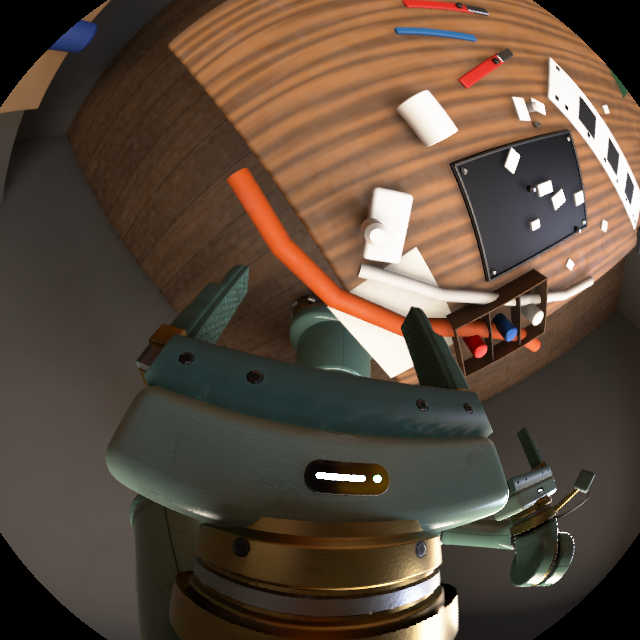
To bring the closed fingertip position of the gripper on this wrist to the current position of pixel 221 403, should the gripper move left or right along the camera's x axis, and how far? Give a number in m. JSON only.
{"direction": "left", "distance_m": 0.030}

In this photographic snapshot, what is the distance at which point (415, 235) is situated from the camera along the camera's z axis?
0.39 m

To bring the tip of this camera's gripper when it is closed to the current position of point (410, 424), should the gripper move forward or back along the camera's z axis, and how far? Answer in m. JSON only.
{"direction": "back", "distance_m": 0.095}

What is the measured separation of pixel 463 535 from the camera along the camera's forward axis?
29.8 centimetres

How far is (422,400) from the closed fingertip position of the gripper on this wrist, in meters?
0.10

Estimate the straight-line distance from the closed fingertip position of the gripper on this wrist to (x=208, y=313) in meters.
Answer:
0.08

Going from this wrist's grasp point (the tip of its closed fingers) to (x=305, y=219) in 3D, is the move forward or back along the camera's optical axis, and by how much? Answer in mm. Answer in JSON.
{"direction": "forward", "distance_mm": 238}

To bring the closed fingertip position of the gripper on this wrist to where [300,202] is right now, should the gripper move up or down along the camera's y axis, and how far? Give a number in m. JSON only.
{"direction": "up", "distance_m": 0.194}

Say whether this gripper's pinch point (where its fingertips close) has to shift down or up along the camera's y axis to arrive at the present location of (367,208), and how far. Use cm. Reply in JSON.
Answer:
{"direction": "up", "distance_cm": 18.3}

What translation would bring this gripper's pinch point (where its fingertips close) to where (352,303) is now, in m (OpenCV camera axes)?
(0.056, -0.017, 0.291)

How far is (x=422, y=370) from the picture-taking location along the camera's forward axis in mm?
119

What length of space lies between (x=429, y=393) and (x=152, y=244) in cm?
159.6

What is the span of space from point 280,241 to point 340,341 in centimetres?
61.8

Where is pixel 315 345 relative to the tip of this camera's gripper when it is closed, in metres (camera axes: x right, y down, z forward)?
(-0.025, 0.119, 0.790)

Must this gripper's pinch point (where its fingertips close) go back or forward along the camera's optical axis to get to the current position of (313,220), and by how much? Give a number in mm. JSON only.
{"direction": "forward", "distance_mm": 239}

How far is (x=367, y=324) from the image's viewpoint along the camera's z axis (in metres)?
0.50

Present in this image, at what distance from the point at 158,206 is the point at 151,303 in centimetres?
61.6

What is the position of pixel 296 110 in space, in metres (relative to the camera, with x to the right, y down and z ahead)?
(-0.040, -0.355, 0.277)

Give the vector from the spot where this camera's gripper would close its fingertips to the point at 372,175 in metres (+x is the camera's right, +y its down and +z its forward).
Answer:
(0.084, -0.234, 0.186)

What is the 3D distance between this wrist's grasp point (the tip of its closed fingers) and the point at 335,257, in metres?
0.30
